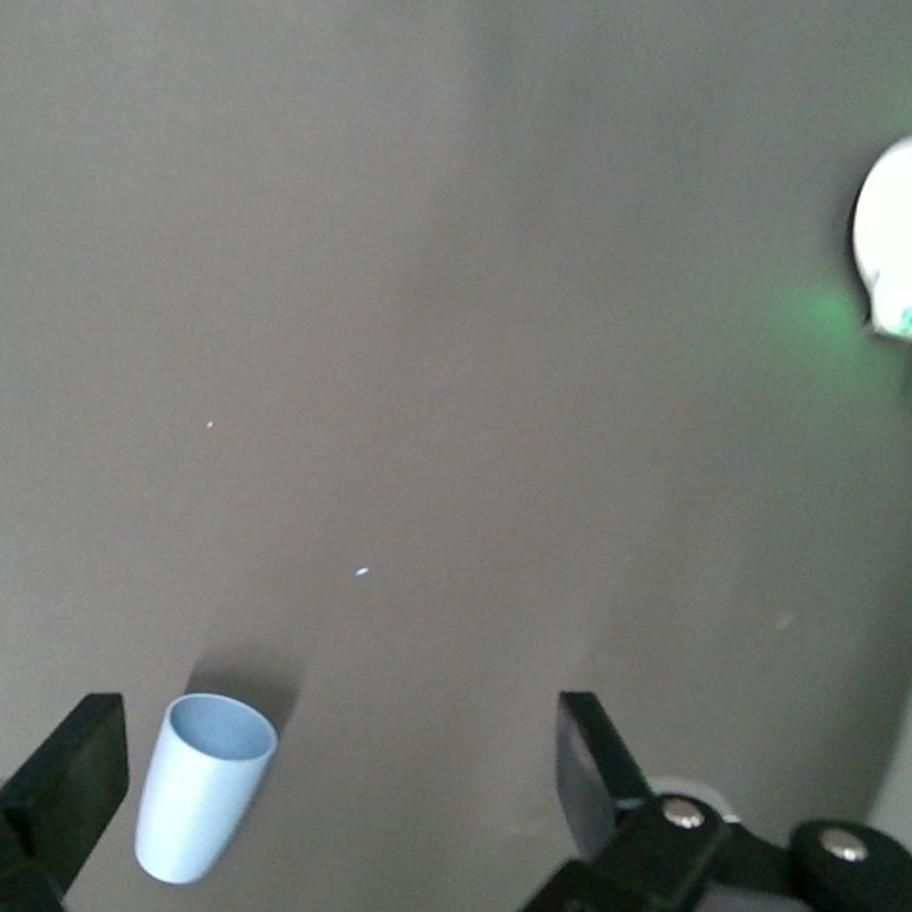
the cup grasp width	6.9 centimeters
